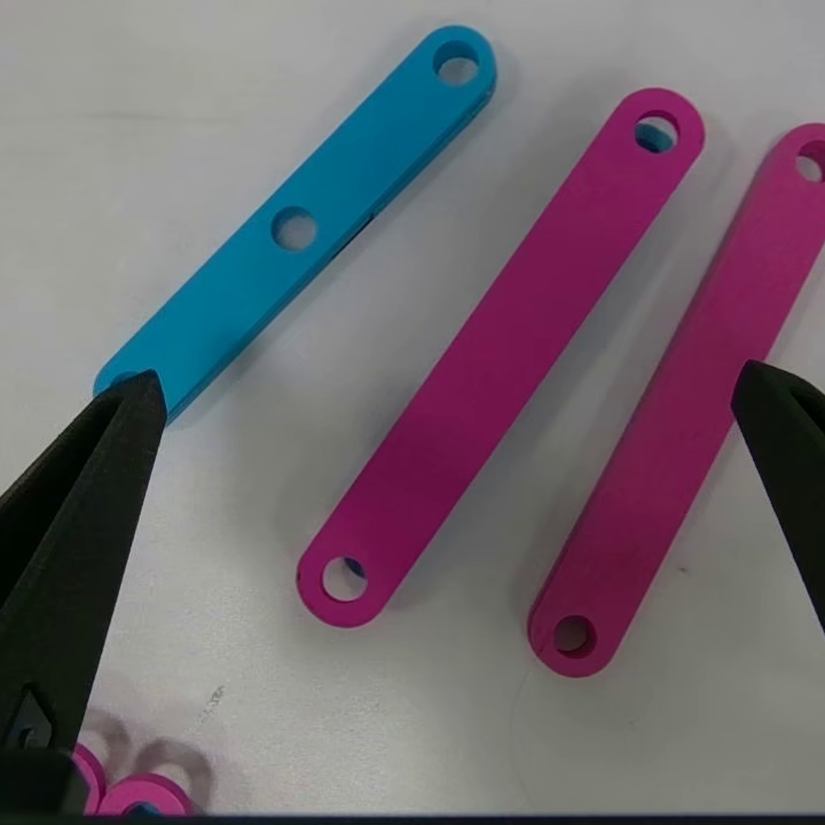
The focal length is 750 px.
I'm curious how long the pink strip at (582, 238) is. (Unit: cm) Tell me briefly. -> In real life, the pink strip at (582, 238) is about 13.1 centimeters long.
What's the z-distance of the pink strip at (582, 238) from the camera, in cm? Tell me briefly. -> The camera is separated from the pink strip at (582, 238) by 15.4 centimeters.
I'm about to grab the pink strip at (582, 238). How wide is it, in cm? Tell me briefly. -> To grasp the pink strip at (582, 238), the gripper must open about 1.9 centimeters.
